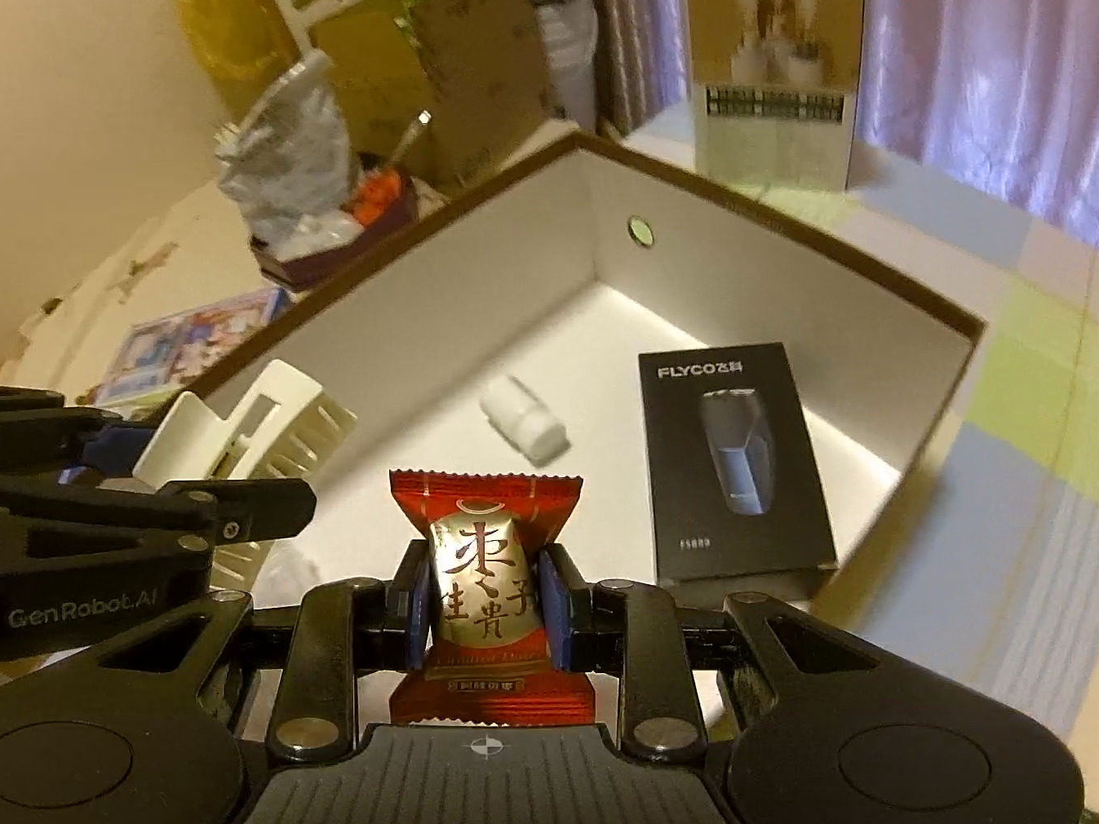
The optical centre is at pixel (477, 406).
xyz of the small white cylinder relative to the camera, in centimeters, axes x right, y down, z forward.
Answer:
(2.3, 0.9, 30.7)
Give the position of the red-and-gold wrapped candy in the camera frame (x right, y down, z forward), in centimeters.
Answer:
(0.1, 3.5, 11.4)
